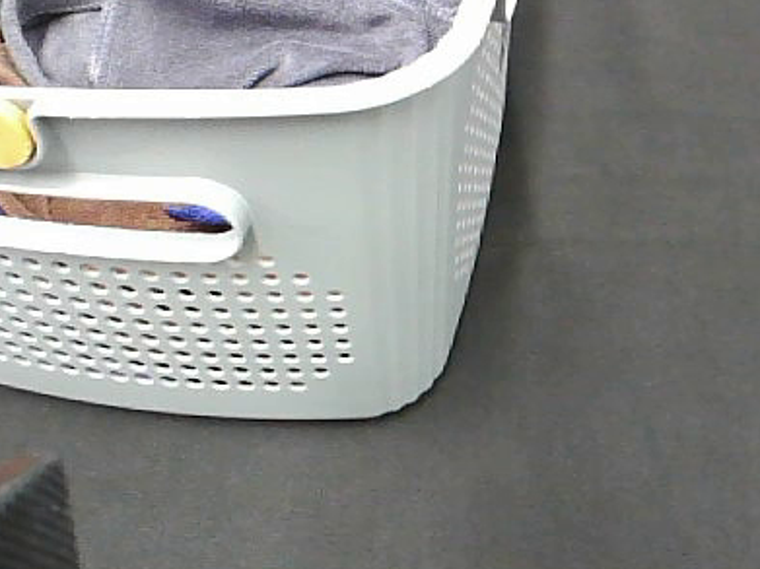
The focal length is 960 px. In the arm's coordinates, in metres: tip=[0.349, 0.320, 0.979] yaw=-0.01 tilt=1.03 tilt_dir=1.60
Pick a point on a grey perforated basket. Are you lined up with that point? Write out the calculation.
Grey perforated basket: at (354, 284)
Where the gripper would land, going straight down: below the image
Error right in the image ≈ -0.035 m
Error up in the image ≈ 0.144 m
Image right, in the arm's axes = (cos(yaw), sin(yaw)) = (cos(-0.01), sin(-0.01)) = (1.000, -0.010)
Image up, in the arm's axes = (-sin(yaw), cos(yaw)) = (0.010, 1.000)
Move = error right × image right + error up × image up = -0.035 × (1.000, -0.010) + 0.144 × (0.010, 1.000) = (-0.034, 0.144) m
New position = tip + move = (0.349, 0.320) + (-0.034, 0.144) = (0.315, 0.464) m
Length of the move = √((-0.034)² + 0.144²) = 0.148 m
Lined up (within 0.02 m)? 0.148 ≥ 0.02, so no
